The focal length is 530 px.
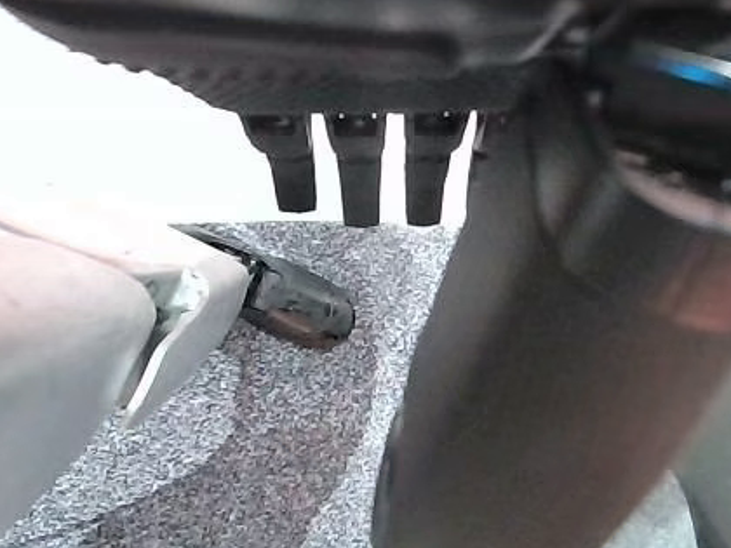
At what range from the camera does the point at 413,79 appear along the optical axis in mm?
65

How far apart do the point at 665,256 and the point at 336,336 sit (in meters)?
0.470

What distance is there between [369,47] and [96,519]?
0.538 metres

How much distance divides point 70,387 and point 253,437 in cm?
39.8

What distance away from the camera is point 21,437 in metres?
0.112

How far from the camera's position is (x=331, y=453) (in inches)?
20.29

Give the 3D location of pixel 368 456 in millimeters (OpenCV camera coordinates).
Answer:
(2, 177, 522)

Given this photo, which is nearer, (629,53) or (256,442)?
(629,53)

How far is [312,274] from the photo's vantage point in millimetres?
509

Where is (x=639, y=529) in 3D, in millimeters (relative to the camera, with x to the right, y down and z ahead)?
(299, 279, 573)

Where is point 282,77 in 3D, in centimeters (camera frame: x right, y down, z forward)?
(-1.1, -2.6, 6.9)

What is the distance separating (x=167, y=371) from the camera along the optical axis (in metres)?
0.198

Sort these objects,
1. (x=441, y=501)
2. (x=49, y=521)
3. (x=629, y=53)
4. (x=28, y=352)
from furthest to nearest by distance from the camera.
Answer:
1. (x=49, y=521)
2. (x=28, y=352)
3. (x=441, y=501)
4. (x=629, y=53)

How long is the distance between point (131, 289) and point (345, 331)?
350 mm

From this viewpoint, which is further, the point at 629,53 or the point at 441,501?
the point at 441,501

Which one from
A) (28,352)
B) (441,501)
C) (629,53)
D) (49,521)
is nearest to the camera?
(629,53)

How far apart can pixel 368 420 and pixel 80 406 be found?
1.340ft

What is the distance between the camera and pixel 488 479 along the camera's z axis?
0.069 m

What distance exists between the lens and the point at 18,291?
0.113m

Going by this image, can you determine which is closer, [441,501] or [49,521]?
[441,501]

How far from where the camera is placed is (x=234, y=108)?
90 mm

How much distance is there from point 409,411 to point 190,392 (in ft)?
1.498

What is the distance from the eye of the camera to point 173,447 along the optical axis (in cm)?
49.3
